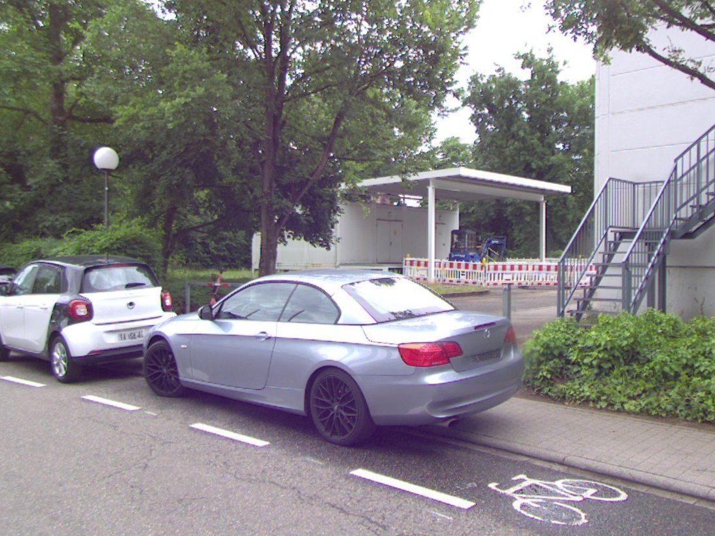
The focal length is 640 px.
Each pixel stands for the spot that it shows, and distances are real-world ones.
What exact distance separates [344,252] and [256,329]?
26025 millimetres

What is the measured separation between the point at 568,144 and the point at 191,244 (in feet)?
80.0

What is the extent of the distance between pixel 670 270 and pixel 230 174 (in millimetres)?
12650

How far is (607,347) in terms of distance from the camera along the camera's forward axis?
6.94 m

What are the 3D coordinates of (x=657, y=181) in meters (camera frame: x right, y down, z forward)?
(5.04, -1.40, 11.00)

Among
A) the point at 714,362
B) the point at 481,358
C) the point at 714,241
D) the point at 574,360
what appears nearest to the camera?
the point at 481,358

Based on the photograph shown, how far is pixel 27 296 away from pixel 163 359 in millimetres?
2705

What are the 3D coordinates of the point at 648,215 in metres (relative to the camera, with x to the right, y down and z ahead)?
(5.68, -0.99, 12.78)

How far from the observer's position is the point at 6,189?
17.4 m

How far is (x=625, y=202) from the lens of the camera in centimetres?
1313

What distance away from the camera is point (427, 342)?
16.6 feet

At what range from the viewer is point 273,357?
5.80m

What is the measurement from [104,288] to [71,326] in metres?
0.61

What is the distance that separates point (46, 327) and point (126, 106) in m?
5.79

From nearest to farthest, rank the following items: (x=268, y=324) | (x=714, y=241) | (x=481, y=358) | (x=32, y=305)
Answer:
1. (x=481, y=358)
2. (x=268, y=324)
3. (x=32, y=305)
4. (x=714, y=241)

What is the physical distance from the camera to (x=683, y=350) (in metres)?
6.69

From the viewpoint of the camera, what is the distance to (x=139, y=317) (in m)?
8.42

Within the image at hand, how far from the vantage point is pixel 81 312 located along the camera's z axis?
800 centimetres

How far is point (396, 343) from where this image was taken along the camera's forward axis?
4.95 m

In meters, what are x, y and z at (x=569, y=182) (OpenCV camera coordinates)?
(13.24, -5.13, 40.61)

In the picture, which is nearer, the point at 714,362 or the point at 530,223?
the point at 714,362

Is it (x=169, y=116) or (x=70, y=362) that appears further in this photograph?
(x=169, y=116)

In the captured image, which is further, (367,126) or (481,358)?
(367,126)
